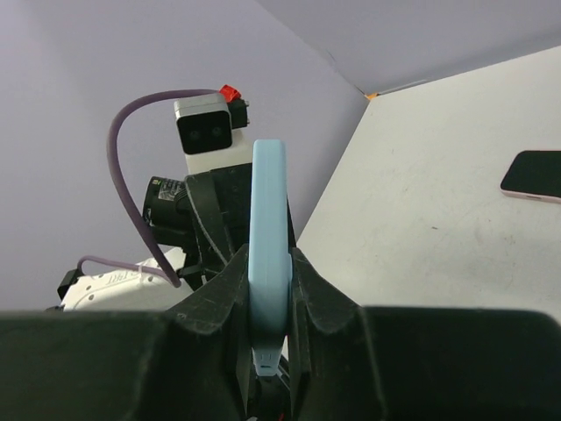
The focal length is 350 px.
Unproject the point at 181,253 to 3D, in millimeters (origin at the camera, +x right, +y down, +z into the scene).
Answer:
(-113, 52, 404)

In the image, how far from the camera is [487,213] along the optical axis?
1.672 feet

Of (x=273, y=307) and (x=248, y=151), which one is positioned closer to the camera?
(x=273, y=307)

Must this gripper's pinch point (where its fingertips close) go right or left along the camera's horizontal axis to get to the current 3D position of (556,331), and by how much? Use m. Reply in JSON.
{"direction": "right", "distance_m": 0.030}

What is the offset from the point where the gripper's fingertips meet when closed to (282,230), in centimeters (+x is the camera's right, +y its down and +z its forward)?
(0.4, -1.2, -3.7)

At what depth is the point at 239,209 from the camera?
26.8 cm

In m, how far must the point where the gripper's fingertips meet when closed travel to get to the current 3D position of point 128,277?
0.339

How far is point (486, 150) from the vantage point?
0.571 m

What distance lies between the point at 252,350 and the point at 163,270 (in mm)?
287

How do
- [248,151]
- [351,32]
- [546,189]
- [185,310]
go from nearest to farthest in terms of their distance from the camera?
[185,310]
[248,151]
[546,189]
[351,32]

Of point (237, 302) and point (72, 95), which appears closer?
point (237, 302)

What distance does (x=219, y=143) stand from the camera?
0.292 m

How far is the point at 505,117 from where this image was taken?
0.574 meters

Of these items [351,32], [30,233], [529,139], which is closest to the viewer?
[529,139]

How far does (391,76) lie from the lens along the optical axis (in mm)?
892

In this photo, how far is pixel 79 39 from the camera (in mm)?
710

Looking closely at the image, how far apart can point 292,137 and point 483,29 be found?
0.481 meters

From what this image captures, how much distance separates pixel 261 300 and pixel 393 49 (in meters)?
0.850

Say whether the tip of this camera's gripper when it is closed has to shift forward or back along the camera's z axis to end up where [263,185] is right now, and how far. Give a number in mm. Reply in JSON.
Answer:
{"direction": "back", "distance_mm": 31}

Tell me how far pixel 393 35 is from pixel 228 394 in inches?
33.55

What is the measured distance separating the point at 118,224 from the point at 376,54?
0.735m

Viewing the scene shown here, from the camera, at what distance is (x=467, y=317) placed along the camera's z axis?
0.111 feet

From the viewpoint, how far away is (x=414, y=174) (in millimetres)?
684

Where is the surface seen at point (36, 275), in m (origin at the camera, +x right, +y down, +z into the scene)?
(-0.510, 0.140, 0.718)

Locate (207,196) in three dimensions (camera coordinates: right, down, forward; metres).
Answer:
(-0.054, -0.009, 0.260)

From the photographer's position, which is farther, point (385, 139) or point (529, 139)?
point (385, 139)

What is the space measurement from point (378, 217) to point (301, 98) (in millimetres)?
419
